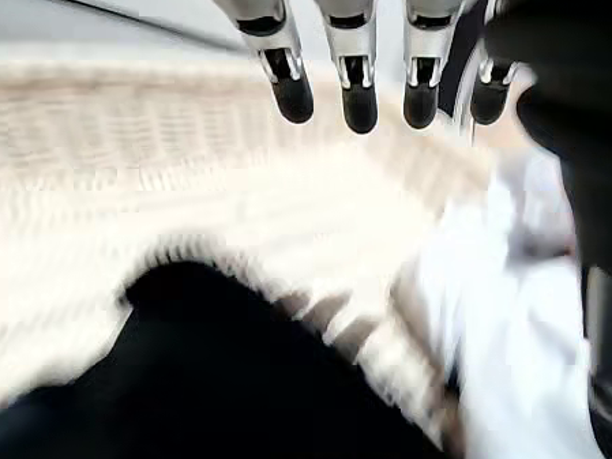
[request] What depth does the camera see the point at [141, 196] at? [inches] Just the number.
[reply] 10.1
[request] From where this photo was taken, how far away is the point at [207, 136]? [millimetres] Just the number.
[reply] 294
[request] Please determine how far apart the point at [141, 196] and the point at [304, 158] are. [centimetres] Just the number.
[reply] 12.6
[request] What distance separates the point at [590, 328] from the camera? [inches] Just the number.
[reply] 2.5
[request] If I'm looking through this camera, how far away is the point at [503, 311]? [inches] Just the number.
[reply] 8.5
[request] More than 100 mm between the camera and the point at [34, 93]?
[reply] Yes.
